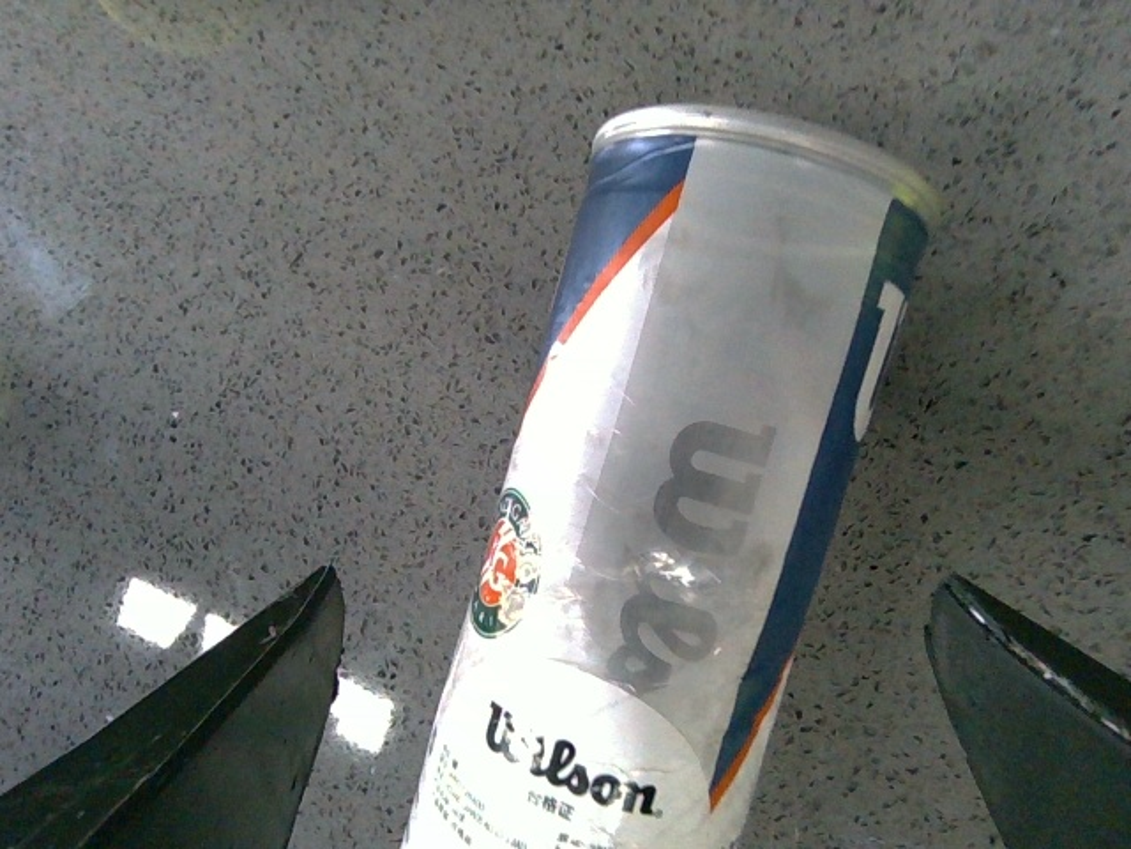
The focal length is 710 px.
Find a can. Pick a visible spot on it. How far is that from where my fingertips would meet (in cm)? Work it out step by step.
Where the fingertips would meet: pixel (621, 591), depth ~ 10.0 cm
Can: pixel (748, 246), depth ~ 11.7 cm
Ahead = object depth - fingertip depth = 11.7 - 10.0 = 1.7 cm
Right of the fingertips ~ 2.2 cm
Down from the fingertips ~ -5.4 cm
Straight-line distance = sqrt(ahead**2 + right**2 + down**2) = sqrt(1.7**2 + 2.2**2 + (-5.4)**2) = 6.1 cm
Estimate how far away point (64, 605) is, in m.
0.254
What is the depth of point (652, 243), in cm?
12.0
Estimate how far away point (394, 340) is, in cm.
22.2
